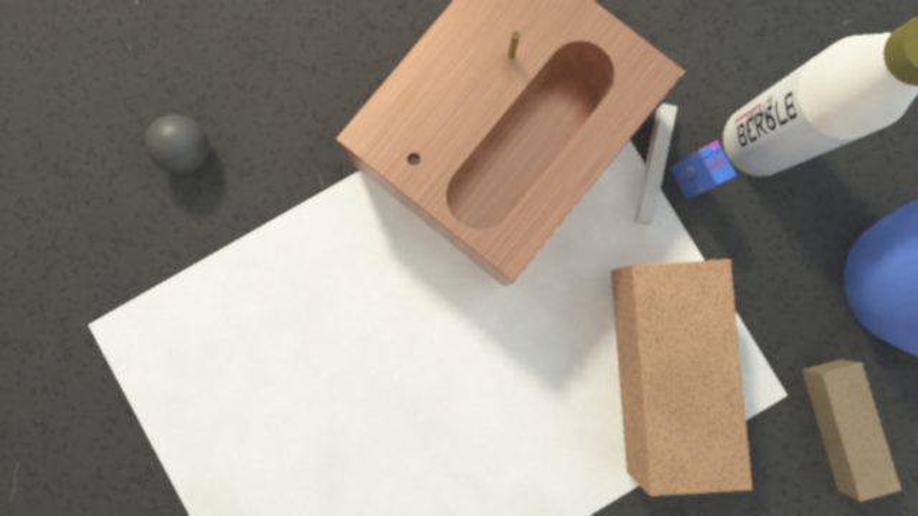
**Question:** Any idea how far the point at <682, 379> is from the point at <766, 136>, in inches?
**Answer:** 6.3 inches

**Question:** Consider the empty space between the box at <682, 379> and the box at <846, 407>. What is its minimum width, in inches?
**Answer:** 2.6 inches

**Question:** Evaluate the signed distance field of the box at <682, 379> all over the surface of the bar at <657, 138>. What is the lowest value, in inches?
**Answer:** 1.2 inches

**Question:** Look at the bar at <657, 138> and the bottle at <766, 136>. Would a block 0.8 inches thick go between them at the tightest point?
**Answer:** Yes

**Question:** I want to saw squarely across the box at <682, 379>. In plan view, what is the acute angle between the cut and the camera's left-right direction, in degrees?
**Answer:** 4°

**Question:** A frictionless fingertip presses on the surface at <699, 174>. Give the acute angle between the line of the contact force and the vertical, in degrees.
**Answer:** 90°

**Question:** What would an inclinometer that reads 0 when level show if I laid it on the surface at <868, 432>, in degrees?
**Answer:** 0°

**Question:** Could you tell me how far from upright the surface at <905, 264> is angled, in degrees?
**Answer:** 4°

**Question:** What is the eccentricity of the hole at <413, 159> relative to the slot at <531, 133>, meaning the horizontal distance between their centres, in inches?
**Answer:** 2.8 inches

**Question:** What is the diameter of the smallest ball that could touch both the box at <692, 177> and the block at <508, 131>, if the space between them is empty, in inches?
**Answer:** 1.5 inches

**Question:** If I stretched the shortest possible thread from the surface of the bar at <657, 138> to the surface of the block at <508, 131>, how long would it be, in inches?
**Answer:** 0.3 inches

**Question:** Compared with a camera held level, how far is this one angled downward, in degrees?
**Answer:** 85°

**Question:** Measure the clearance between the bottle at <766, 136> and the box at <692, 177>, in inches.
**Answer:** 1.1 inches

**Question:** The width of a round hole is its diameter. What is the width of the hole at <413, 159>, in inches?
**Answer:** 0.3 inches

